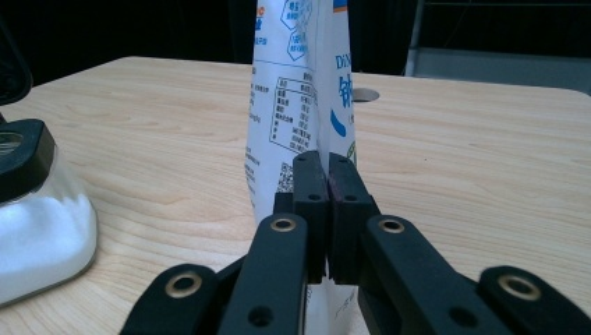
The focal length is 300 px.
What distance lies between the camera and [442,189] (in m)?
0.232

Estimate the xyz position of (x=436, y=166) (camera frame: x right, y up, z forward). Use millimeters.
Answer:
(120, 0, 255)

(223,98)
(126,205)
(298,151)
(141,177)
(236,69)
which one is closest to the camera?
(298,151)

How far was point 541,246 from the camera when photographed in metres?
0.182

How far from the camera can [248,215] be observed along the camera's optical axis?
22.3 centimetres

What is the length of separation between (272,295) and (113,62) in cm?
72.9

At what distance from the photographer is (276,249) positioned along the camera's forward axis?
6.3 centimetres

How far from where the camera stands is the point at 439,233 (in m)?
0.196

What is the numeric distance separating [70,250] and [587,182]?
0.358 meters

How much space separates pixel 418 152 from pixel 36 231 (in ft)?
0.938

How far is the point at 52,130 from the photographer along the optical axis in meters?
0.373

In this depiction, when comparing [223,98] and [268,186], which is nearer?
[268,186]

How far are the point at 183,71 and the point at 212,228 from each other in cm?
41.1

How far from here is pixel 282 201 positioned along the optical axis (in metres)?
0.093

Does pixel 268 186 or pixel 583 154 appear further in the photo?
pixel 583 154

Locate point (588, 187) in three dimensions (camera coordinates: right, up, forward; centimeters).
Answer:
(21.5, -1.5, 22.0)

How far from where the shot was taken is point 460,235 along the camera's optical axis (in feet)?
0.635

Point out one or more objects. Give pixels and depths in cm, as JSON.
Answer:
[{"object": "upright white pouch", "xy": [300, 90], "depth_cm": 11.8}]
